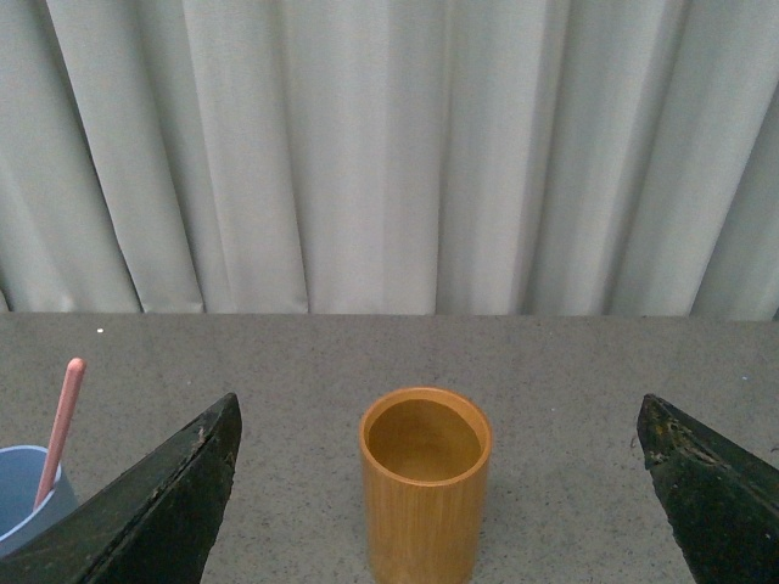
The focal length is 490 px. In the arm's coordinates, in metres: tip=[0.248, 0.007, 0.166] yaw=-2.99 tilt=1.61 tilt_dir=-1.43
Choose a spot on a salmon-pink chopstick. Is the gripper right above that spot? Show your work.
Salmon-pink chopstick: at (74, 374)
Spot straight below the gripper: below the image
Gap right in the image: about -0.165 m
Gap up in the image: about 0.113 m
Image right, in the arm's axes = (cos(yaw), sin(yaw)) = (cos(-2.99), sin(-2.99)) = (-0.989, -0.151)
Image up, in the arm's axes = (-sin(yaw), cos(yaw)) = (0.151, -0.989)
Move = gap right * image right + gap up * image up = -0.165 * (-0.989, -0.151) + 0.113 * (0.151, -0.989) = (0.180, -0.087) m
New position = tip + move = (0.248, 0.007) + (0.180, -0.087) = (0.428, -0.080) m
Distance to move = sqrt(0.180^2 + (-0.087)^2) = 0.200 m
Lined up (within 0.02 m)? 0.200 >= 0.02, so no
